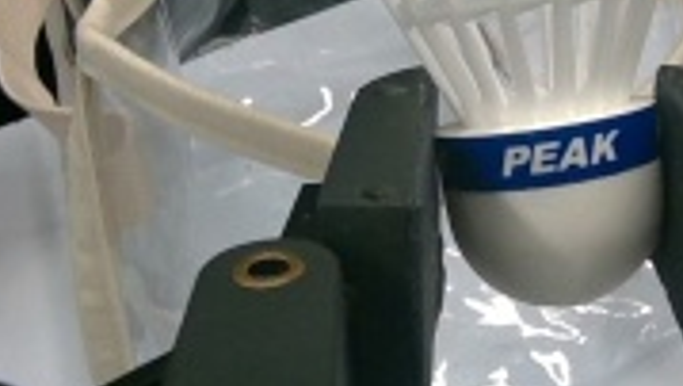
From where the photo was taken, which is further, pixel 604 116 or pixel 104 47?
pixel 104 47

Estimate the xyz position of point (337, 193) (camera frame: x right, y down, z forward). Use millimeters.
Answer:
(0, 0, 81)

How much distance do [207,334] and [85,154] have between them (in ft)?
0.495

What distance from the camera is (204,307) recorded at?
7.2 centimetres

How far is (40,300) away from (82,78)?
256mm

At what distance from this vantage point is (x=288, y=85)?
1.632 feet

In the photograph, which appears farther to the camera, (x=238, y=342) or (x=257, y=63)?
(x=257, y=63)

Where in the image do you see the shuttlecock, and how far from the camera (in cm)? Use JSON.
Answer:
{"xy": [547, 189], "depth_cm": 9.1}

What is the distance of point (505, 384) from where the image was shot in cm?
33.9

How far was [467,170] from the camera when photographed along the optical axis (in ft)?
0.310

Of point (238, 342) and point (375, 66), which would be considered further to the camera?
point (375, 66)

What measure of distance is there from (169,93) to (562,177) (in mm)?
96

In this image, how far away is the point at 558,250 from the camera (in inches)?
3.67

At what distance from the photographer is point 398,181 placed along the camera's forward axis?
3.21 inches

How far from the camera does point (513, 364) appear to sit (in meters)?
0.344

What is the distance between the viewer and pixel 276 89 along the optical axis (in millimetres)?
495

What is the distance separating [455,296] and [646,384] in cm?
9.2

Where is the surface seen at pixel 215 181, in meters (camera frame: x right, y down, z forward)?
(-0.064, -0.007, 0.457)
